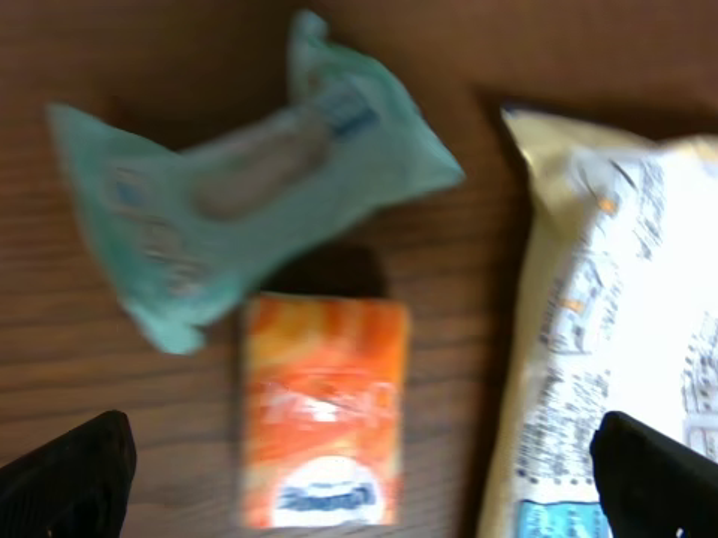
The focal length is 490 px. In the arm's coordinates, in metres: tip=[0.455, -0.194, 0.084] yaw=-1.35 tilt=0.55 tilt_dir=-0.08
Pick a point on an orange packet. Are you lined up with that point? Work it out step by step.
Orange packet: pixel (323, 366)
Going straight down, the gripper lands at: (323, 391)
Gap right in the image ≈ 0.001 m
Gap up in the image ≈ 0.008 m
Image right, in the arm's axes = (cos(yaw), sin(yaw)) = (cos(-1.35), sin(-1.35)) = (0.219, -0.976)
Image up, in the arm's axes = (-sin(yaw), cos(yaw)) = (0.976, 0.219)
Move = gap right · image right + gap up · image up = 0.001 · (0.219, -0.976) + 0.008 · (0.976, 0.219) = (0.008, 0.001) m
New position = tip + move = (0.455, -0.194) + (0.008, 0.001) = (0.463, -0.193) m
Distance to move = √(0.008² + 0.001²) = 0.008 m
Lined up (within 0.02 m)? 0.008 < 0.02, so yes
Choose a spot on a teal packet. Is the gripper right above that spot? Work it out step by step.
Teal packet: pixel (198, 215)
Going straight down, the gripper lands at: (323, 391)
Gap right in the image ≈ -0.036 m
Gap up in the image ≈ 0.052 m
Image right, in the arm's axes = (cos(yaw), sin(yaw)) = (cos(-1.35), sin(-1.35)) = (0.219, -0.976)
Image up, in the arm's axes = (-sin(yaw), cos(yaw)) = (0.976, 0.219)
Move = gap right · image right + gap up · image up = -0.036 · (0.219, -0.976) + 0.052 · (0.976, 0.219) = (0.043, 0.047) m
New position = tip + move = (0.455, -0.194) + (0.043, 0.047) = (0.498, -0.147) m
Distance to move = √(0.043² + 0.047²) = 0.064 m
Lined up (within 0.02 m)? 0.064 ≥ 0.02, so no
